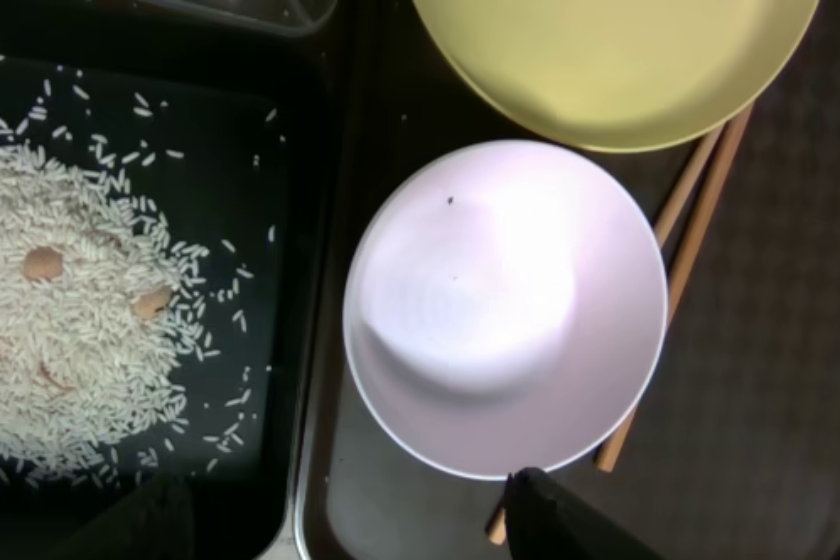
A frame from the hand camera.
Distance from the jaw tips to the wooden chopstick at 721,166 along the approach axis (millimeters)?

177 mm forward.

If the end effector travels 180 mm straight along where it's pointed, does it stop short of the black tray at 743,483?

No

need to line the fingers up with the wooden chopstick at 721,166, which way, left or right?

Easy: right.

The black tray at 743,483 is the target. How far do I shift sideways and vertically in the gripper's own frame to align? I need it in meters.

The in-plane displacement from the gripper axis to the black tray at 743,483 amounts to 0.195 m to the right and 0.123 m down.

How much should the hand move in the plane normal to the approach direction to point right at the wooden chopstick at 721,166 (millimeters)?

You'd move 169 mm to the right and 21 mm up.

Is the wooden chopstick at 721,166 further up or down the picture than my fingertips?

The wooden chopstick at 721,166 is further up in the picture.

